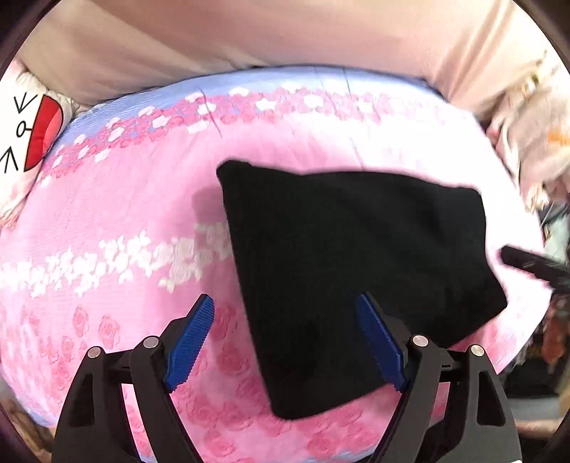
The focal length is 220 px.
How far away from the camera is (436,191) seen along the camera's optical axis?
0.26m

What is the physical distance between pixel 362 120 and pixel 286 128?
15.4 cm

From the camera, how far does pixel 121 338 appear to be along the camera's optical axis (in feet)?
0.60

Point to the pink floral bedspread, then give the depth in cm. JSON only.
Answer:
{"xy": [118, 213], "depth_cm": 24.6}

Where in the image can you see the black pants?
(352,270)

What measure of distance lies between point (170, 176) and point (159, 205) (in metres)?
0.05

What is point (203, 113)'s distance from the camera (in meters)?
0.34

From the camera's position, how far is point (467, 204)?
0.859 feet

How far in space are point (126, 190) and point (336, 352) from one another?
0.34 meters

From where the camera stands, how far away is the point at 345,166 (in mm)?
304

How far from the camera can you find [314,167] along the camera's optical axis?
299mm

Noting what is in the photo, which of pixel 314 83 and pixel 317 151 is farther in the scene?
pixel 314 83

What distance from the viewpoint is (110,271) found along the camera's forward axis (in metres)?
0.21

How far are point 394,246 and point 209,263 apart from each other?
20.5 centimetres

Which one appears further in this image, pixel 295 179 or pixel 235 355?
pixel 295 179

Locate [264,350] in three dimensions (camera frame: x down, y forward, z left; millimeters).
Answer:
(88, 162, 18)

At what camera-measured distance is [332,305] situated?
0.19 metres

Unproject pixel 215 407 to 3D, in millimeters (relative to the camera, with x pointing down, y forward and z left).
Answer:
(167, 168, 71)

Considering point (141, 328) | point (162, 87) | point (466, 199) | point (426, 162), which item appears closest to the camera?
point (141, 328)
